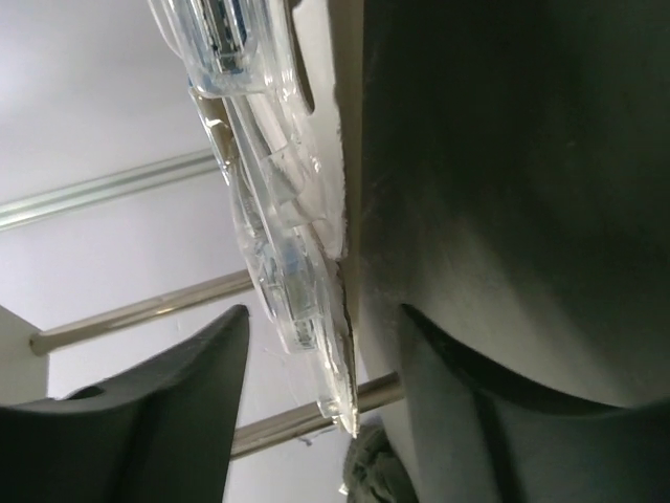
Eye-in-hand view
the spot at pixel (410,43)/the spot at pixel (252,393) farther from lens ... the spot at pixel (252,393)
range the spot at pixel (562,358) to the spot at pixel (633,248) ... 5 centimeters
direct distance the spot at pixel (132,351)–the spot at pixel (473,287) ... 59 centimeters
lens-to-spot at pixel (440,184) distance ... 17 centimeters
depth at the spot at pixel (633,248) ... 9 centimeters
distance camera to the spot at pixel (473,287) ... 17 centimeters
depth at the spot at pixel (132,351) ... 62 centimeters
